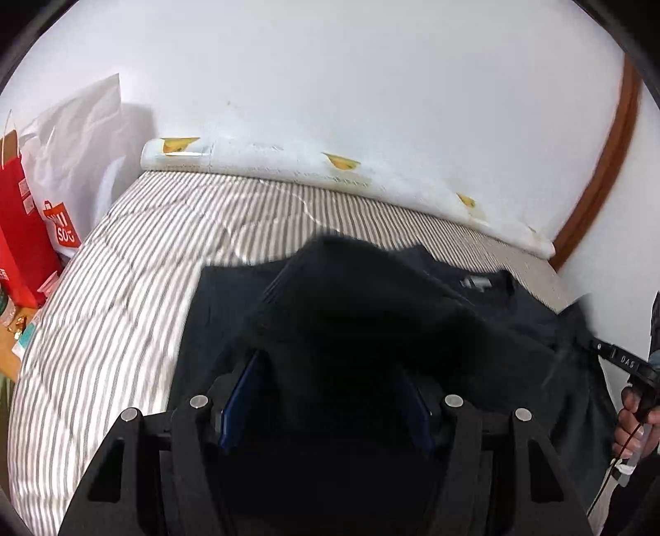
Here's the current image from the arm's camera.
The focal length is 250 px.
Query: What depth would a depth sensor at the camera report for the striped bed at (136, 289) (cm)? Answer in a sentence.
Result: From where the picture was taken, the striped bed at (136, 289) is about 16.9 cm away.
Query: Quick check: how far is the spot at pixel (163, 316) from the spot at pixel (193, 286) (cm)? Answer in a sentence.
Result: A straight line from the spot at pixel (163, 316) to the spot at pixel (193, 286) would be 3.7 cm long.
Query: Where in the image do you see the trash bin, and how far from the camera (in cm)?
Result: I don't see any trash bin in this image.
